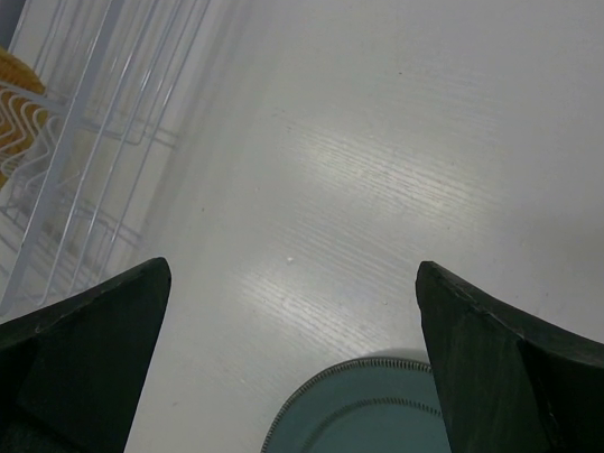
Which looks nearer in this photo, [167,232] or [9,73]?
[167,232]

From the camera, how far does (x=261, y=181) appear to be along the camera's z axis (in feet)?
1.271

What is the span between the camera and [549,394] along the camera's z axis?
2.62 inches

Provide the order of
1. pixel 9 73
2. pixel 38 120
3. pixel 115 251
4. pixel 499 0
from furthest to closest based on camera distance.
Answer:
pixel 38 120 > pixel 9 73 > pixel 115 251 > pixel 499 0

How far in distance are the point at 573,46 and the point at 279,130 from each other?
0.225 meters

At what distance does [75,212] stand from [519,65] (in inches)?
18.97

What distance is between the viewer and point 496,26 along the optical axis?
0.299 metres

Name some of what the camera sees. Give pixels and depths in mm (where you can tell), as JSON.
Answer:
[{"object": "teal-grey plate", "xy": [366, 436], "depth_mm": 306}, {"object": "rack", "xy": [96, 116]}]

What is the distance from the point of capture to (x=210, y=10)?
0.449 meters

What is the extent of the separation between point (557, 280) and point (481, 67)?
0.498 ft

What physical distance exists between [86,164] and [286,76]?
0.929 feet

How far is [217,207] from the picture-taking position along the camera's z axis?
0.410 meters

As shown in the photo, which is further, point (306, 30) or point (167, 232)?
point (167, 232)

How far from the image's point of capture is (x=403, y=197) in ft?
1.049

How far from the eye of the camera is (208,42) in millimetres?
444

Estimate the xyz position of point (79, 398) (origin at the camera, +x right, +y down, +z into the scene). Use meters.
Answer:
(-0.047, 0.036, 0.093)

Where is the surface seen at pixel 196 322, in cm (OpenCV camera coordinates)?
(-9.7, 8.8, 40.7)

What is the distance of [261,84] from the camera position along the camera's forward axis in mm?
401
